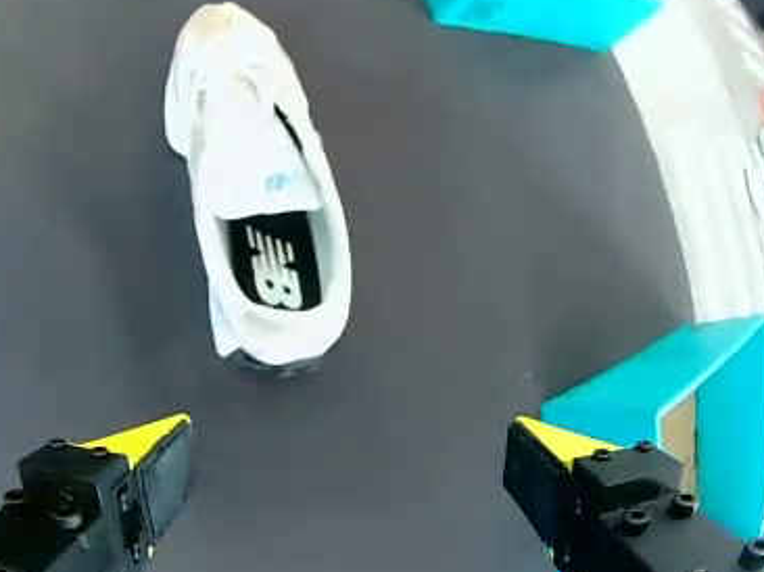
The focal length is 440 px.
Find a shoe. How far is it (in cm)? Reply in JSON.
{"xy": [257, 201], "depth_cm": 24.0}
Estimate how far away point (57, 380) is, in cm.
26.8
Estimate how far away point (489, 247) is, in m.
0.393
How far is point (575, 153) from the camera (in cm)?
45.4
